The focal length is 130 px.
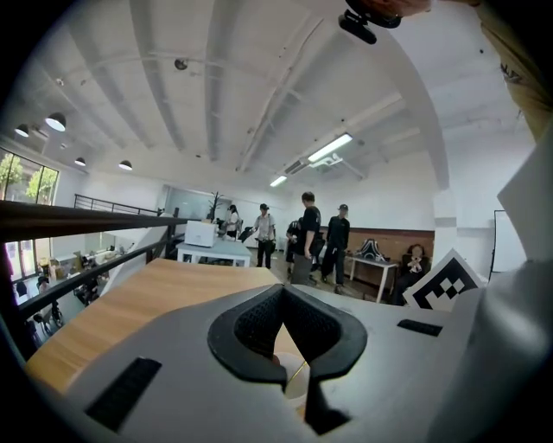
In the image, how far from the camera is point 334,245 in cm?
257.7

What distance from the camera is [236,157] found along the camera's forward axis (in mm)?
4481

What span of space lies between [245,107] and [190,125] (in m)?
2.026

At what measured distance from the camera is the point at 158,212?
4.281 meters

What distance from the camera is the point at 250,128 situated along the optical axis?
115.05 inches

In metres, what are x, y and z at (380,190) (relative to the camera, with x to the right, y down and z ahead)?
(2.429, -0.720, 2.650)

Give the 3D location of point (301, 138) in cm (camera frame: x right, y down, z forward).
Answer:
(55.2, -210.5, 301.8)

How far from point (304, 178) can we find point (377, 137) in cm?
299.8

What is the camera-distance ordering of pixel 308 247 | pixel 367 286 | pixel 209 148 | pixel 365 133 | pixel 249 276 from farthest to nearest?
pixel 209 148
pixel 367 286
pixel 365 133
pixel 308 247
pixel 249 276

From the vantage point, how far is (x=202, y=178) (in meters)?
4.931

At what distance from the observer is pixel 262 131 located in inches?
110.33

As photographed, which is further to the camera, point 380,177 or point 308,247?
point 380,177

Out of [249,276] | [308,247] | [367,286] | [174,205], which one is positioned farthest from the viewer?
[174,205]

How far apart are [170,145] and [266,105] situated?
4740 millimetres

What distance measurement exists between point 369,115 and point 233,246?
3.043 meters

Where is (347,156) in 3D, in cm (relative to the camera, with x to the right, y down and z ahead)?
(175.8, -166.6, 295.2)

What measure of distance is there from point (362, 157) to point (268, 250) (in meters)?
3.310

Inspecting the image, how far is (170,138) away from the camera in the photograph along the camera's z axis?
10.931ft

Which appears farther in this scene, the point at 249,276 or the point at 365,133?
the point at 365,133

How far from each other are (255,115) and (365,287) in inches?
184.80

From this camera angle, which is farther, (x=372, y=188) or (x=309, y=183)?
(x=309, y=183)

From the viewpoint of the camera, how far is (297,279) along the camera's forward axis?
1.698m

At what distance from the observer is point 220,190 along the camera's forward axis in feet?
17.391
